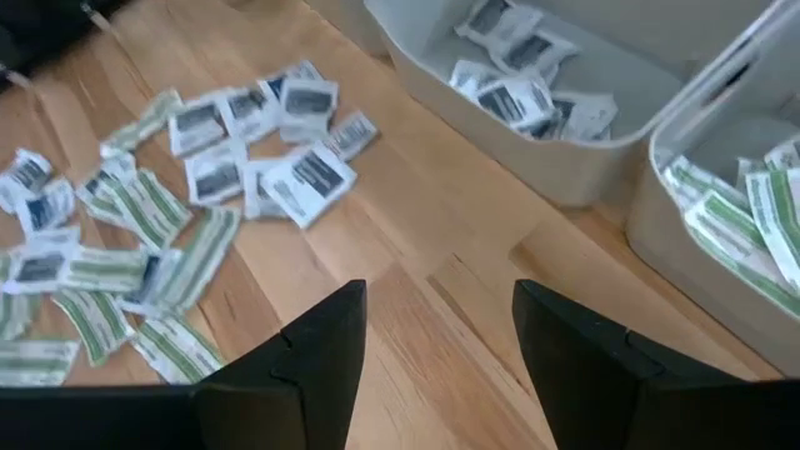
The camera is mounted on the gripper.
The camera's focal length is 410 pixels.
Prompt: Can you tell how far the green-and-white strip sachet at (98, 319) is from the camera?
Response: 29.3 cm

Prompt: camera image wise should i go up or down to be aiming at the green-and-white strip sachet at (98, 319)
Response: down

Prompt: Tell me if the white sachet at (313, 179) is further right than the fingers.
Response: no

Prompt: What's the approach-axis offset to the white sachet at (313, 179) from the fingertips?
Response: 19.4 cm

